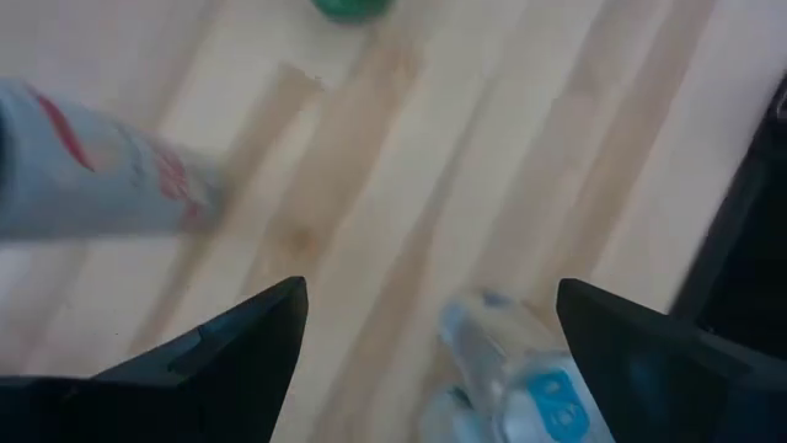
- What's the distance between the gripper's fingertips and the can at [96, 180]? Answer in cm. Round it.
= 13
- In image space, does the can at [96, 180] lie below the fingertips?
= no
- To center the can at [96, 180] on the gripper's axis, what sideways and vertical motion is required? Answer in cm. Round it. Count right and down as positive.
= (-12, -2)
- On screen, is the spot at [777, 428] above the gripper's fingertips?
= no
